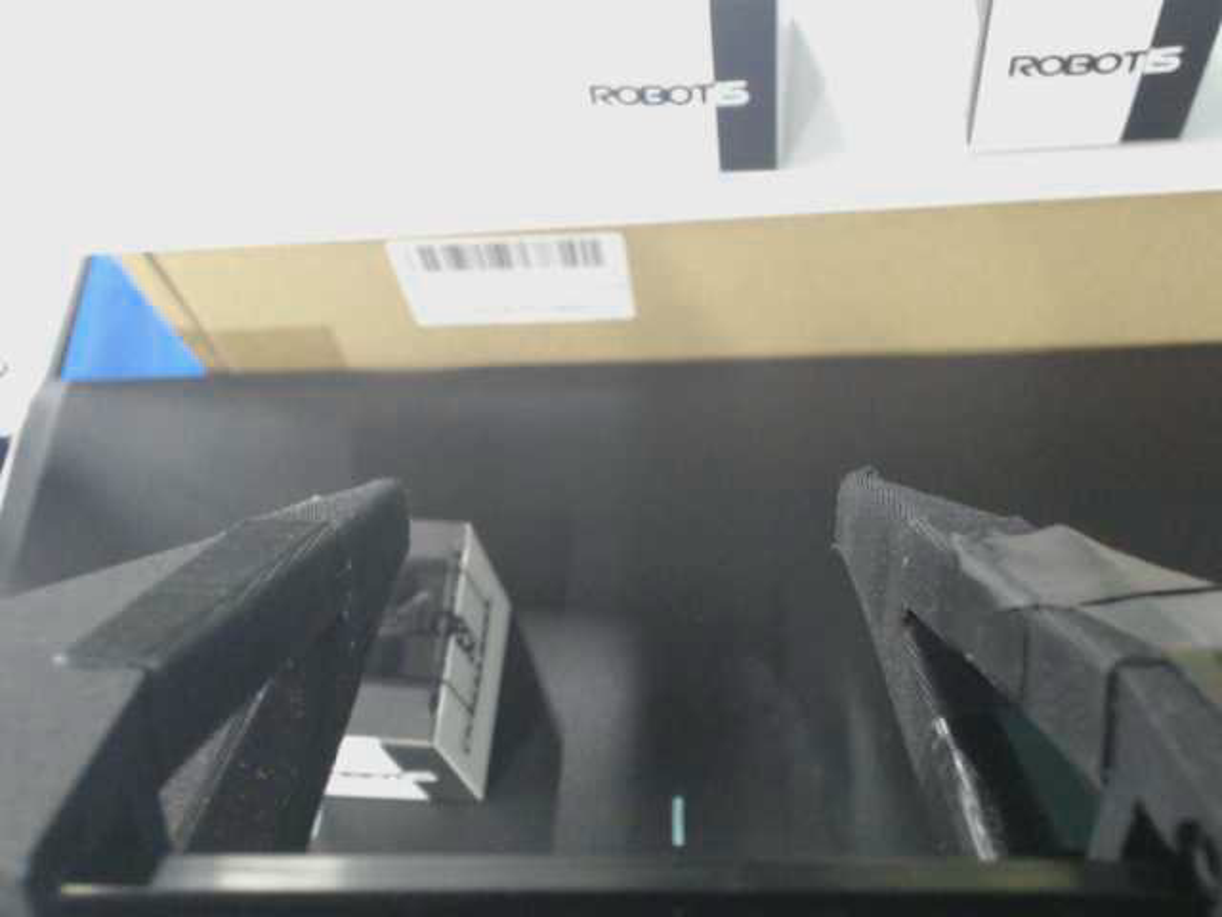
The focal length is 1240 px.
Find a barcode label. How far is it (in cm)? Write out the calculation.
Position in the image: (506, 277)
Edges: (399, 284), (630, 275)
Size in pixels = sqrt((630 - 399)**2 + (284 - 275)**2) = 231 px
Actual size ~ 7.0 cm
Depth = focal length * actual size / size in pixels = 1240 * 7.0 / 231 = 37.6 cm
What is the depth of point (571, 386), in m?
0.401
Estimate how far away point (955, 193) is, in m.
0.298
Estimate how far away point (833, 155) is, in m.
0.296
